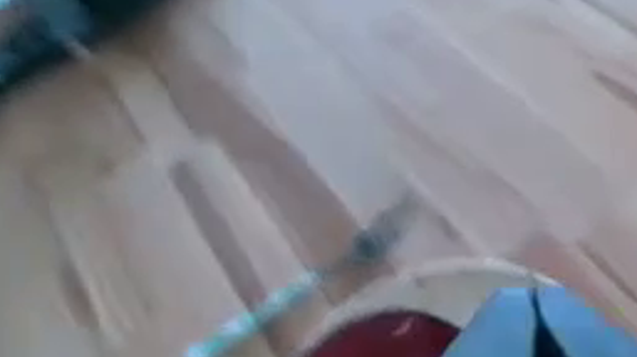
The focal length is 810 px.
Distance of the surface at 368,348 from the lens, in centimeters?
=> approximately 39.4 cm
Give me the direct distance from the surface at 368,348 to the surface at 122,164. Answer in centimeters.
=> approximately 33.6 cm
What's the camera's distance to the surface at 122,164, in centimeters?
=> approximately 66.7 cm
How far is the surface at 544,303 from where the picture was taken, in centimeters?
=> approximately 9.4 cm
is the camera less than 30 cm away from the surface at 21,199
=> nope
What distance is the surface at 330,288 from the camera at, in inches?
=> approximately 19.9 in
